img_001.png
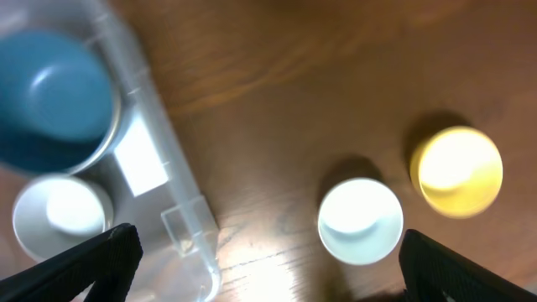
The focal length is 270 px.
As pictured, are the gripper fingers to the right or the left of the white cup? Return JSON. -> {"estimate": "left"}
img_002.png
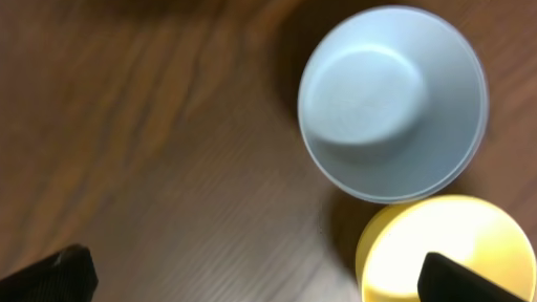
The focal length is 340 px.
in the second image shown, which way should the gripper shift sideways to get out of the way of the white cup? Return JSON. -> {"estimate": "left"}
